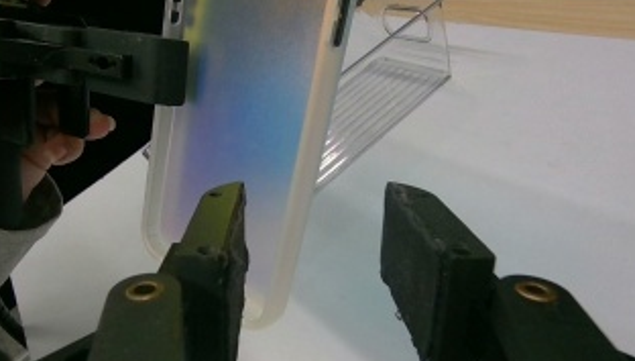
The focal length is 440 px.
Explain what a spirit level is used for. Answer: A spirit level is used to check whether a surface is perfectly horizontal or vertical.
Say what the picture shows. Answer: A black gripper's open jaws are in front of an iridescent phone case and a clear ridged plastic stand on a white surface.
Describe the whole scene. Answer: Two dark gripper jaws reach in from the bottom over a white surface. Behind them is a phone or phone case with a blue, purple and yellowish sheen and a pale rim, next to a clear plastic stand with ridges. At the left, a person's hand is partly visible beside another black mechanical part.
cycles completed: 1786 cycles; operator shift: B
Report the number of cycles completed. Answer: 1786 cycles
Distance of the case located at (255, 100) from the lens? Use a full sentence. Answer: The estimated depth of the case located at (255, 100) from the camera is 15.1 cm.
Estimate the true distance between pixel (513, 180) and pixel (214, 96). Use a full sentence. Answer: The 3D distance between pixel (513, 180) and pixel (214, 96) comes to 21.8 cm.
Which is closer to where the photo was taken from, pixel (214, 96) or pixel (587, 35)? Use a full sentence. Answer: Between pixel (214, 96) and pixel (587, 35), the one closer to the camera is pixel (214, 96).
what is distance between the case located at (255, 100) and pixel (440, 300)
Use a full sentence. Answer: The 3D distance between the case located at (255, 100) and pixel (440, 300) comes to 9.9 cm.
